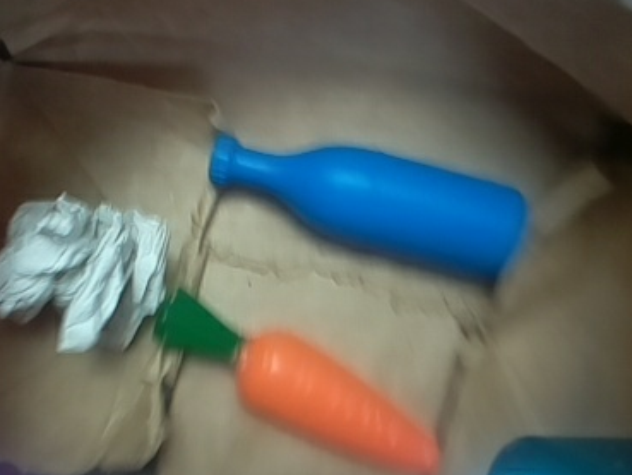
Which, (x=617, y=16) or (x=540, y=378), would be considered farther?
(x=540, y=378)

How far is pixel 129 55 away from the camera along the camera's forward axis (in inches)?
8.43

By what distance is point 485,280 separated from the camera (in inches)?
8.68

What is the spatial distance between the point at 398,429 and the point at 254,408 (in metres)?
0.051

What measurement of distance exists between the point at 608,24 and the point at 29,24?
177 mm

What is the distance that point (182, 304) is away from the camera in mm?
186

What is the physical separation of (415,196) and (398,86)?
0.053 metres

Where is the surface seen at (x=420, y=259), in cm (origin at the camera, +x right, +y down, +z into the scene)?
(3.7, 0.8, 20.8)

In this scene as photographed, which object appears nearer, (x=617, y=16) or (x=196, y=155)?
(x=617, y=16)

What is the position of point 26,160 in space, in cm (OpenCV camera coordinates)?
(-11.1, -3.1, 20.9)

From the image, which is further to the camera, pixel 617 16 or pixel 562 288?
pixel 562 288

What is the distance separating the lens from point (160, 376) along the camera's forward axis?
0.622ft

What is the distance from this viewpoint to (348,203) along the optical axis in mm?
196

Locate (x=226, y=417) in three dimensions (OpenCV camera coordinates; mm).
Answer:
(-32, 66, 203)

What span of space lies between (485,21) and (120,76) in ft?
0.435

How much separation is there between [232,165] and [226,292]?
0.047 m

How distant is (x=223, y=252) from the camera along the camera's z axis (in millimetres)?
213

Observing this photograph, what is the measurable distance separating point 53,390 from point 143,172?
0.088 m

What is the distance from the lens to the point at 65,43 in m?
0.207

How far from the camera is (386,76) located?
22.5cm

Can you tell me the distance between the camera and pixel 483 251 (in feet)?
0.658
